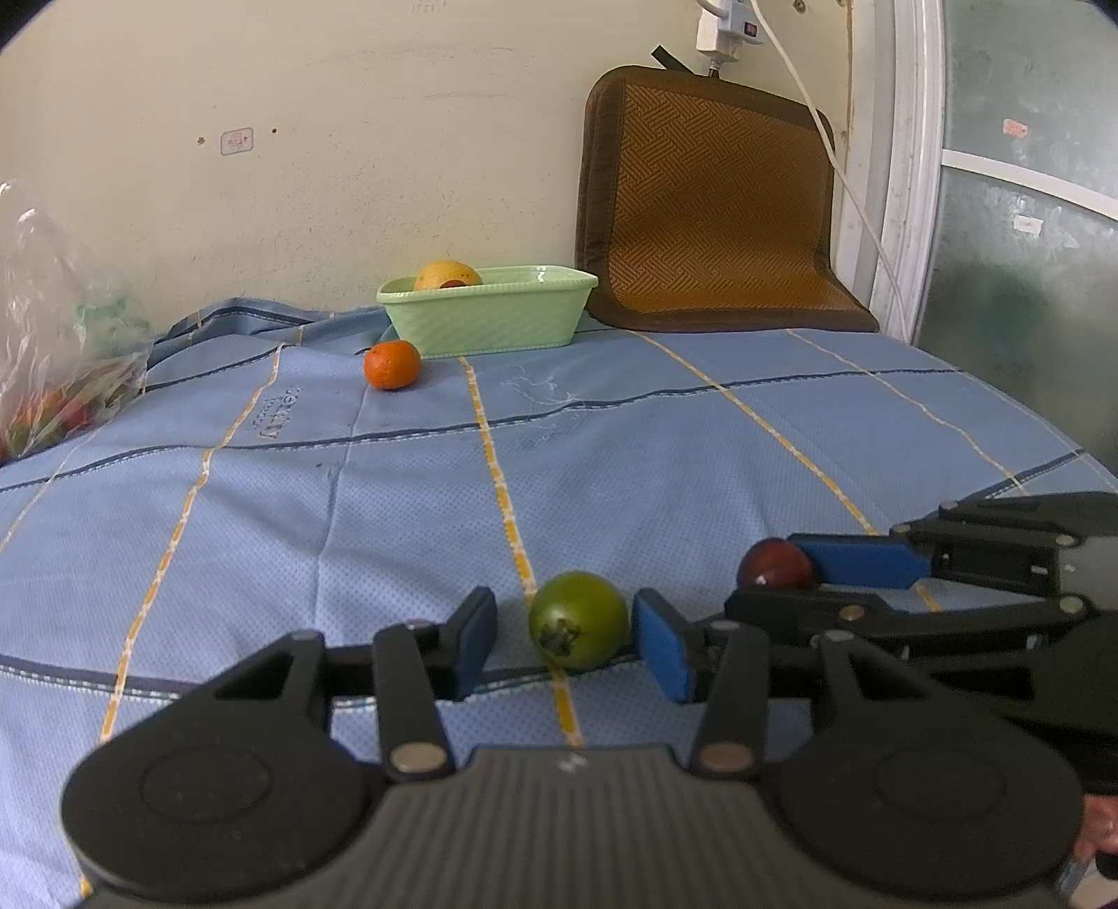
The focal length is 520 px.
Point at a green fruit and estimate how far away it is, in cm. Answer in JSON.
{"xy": [576, 617], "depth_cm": 13.6}
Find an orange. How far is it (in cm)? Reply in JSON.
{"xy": [393, 361], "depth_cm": 30.2}
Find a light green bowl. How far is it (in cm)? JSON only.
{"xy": [522, 308], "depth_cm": 36.2}
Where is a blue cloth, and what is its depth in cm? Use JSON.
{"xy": [262, 496], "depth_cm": 20.9}
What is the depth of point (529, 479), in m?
0.228
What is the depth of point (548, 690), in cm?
14.0
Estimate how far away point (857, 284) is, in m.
0.618
